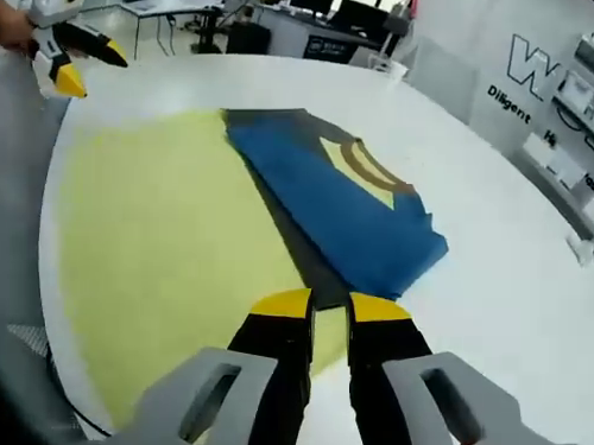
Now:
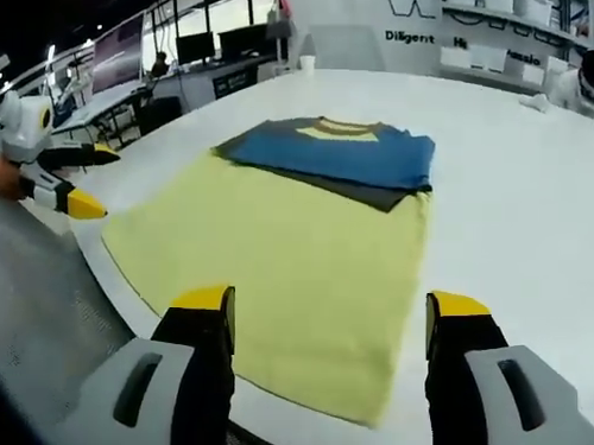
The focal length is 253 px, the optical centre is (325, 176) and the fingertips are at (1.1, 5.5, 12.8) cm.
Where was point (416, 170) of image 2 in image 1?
[394, 278]
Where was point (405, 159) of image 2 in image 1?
[393, 260]
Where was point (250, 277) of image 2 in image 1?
[148, 271]
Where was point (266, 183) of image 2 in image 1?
[236, 185]
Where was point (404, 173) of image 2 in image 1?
[376, 276]
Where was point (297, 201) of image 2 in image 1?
[245, 228]
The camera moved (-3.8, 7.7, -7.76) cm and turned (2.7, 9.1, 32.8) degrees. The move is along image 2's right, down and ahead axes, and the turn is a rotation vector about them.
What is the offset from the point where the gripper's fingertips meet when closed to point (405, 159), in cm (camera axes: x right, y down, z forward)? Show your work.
In image 1: (393, 260)
Lens distortion: small
With the camera's turn undone = (393, 260) rotated by (-2.7, -9.1, -32.8) degrees = (390, 231)
Parallax in y = 231 - 159 = 72 px
Pixels from centre = 231 - 176 = 55 px
Depth = (focal length * move down - pixels from centre * move ahead) / parallax = (253 * 7.7 - 55 * (-7.76)) / 72 = (1948.1 - (-426.8)) / 72 = 2374.9 / 72 = 33.0 cm
Right of the camera: about 10.9 cm
Down from the camera: about -2.4 cm
Offset = (right, down, depth) - fingertips = (10.9, -2.4, 33.0) - (1.1, 5.5, 12.8) = (9.8, -7.9, 20.2) cm
Is that point where the fingertips would close? no
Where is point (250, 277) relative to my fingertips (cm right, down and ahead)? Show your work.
In image 1: (148, 271)
Lens distortion: too large to triangulate
Estimated depth: about 20.0 cm
Right of the camera: about -6.5 cm
Down from the camera: about 8.7 cm
Offset = (right, down, depth) - fingertips = (-6.5, 8.7, 20.0) - (1.1, 5.5, 12.8) = (-7.6, 3.2, 7.2) cm
Is that point where the fingertips would close? no
